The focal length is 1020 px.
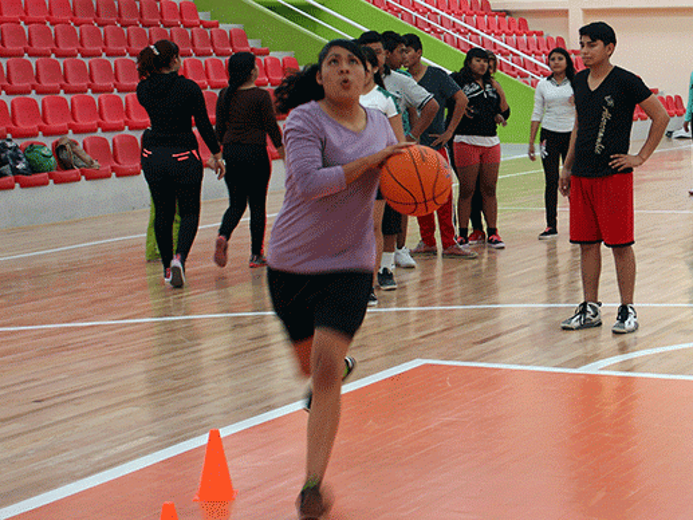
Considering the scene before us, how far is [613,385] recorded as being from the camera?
4412mm

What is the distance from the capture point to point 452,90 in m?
7.64

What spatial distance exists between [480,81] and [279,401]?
16.0 feet

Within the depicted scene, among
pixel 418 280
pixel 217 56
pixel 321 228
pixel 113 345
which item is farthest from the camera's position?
pixel 217 56

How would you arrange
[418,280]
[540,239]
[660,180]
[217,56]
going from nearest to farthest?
[418,280] → [540,239] → [660,180] → [217,56]

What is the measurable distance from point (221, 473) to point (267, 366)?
5.82ft

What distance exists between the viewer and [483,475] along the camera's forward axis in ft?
11.1

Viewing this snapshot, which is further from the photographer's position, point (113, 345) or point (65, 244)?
point (65, 244)

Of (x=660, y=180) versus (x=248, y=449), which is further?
(x=660, y=180)

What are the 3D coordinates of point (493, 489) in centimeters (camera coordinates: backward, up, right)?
(-325, -73, 47)

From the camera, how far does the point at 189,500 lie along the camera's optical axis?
3.28 metres

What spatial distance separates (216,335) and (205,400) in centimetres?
133

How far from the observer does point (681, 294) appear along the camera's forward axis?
6.36m

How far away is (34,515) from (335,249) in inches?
50.2

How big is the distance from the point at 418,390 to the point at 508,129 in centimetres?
1603

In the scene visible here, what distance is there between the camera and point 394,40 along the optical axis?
693 centimetres

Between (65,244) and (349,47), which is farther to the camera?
(65,244)

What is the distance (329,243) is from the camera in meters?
3.14

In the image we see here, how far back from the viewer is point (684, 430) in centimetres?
375

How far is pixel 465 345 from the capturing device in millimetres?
5315

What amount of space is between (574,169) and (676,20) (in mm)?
20937

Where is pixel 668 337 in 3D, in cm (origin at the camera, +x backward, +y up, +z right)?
(-527, -40, 167)

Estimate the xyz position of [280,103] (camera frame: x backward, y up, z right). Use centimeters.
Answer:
(-336, 52, -22)
